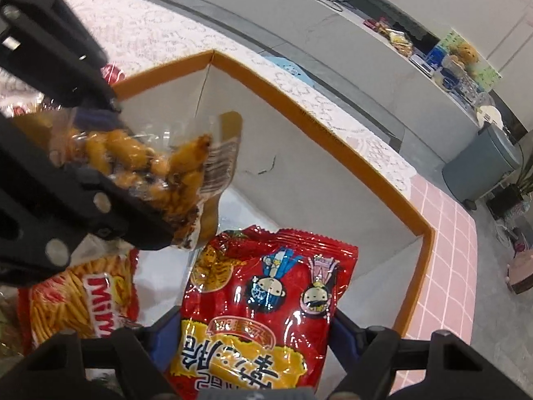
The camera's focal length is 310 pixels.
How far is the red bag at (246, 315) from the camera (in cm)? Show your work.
Physical size ≈ 6.7 cm
Edges: (183, 297), (327, 338)
Apparent size = √((327 − 183)² + (338 − 297)²) = 150 px
Depth = focal length × physical size ÷ apparent size = 310 × 6.7 ÷ 150 = 13.8 cm
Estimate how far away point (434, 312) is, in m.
0.312
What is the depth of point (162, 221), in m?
0.120
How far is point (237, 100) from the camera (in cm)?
21.5
